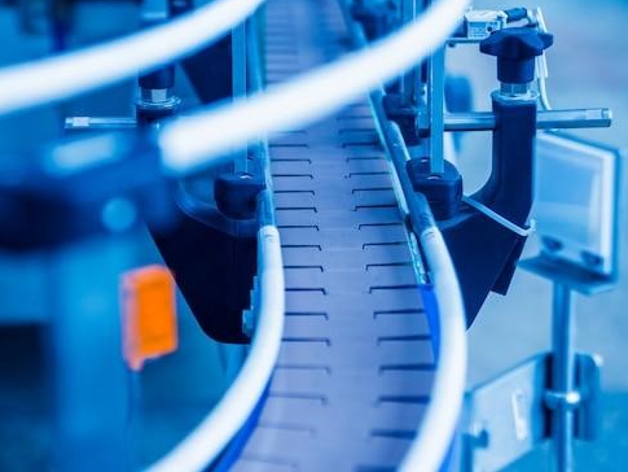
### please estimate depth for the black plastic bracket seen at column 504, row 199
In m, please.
About 1.512 m.

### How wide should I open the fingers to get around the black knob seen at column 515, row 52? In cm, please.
About 4.8 cm.

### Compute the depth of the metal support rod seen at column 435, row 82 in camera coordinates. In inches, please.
About 57.0 in.

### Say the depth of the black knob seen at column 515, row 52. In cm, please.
About 149.3 cm.

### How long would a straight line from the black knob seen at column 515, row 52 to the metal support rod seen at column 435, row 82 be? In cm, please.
About 8.4 cm.

